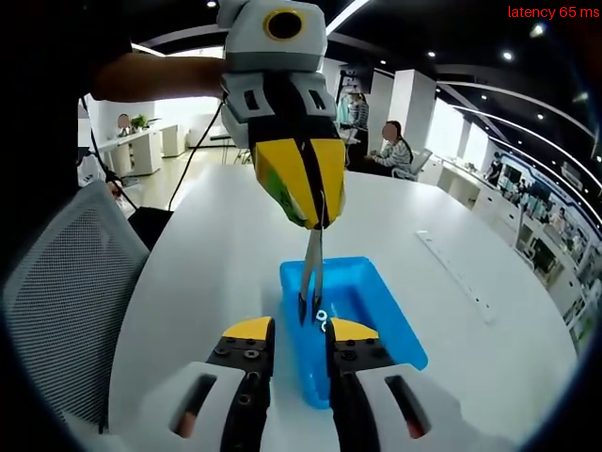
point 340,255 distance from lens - 33.9 cm
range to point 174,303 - 20.7 cm
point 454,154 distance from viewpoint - 388.6 cm
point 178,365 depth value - 14.3 cm
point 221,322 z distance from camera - 20.4 cm
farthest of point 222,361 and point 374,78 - Point 374,78
